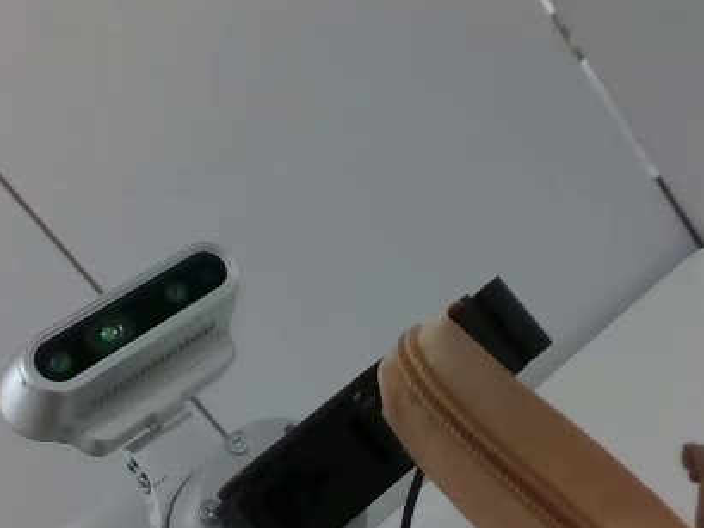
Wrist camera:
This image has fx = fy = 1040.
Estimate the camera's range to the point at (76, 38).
0.758 m

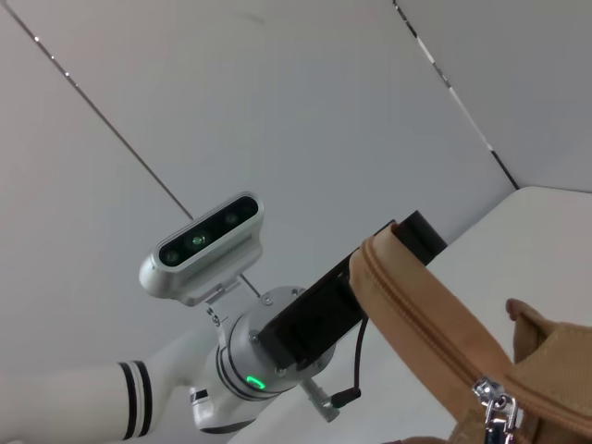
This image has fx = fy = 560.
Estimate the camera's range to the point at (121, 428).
0.439 m

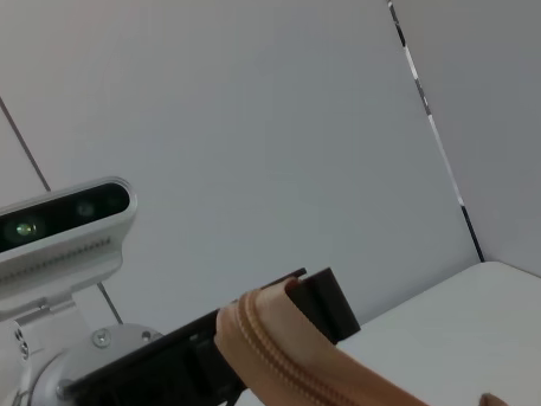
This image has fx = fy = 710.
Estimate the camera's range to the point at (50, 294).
0.340 m

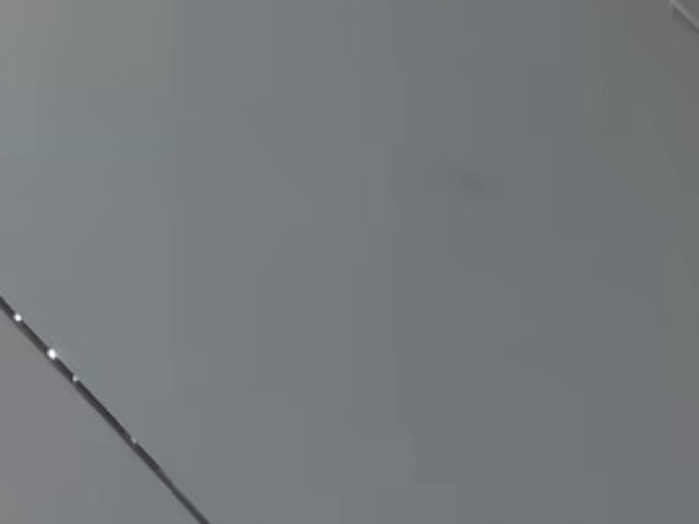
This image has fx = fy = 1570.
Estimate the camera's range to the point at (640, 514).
0.905 m

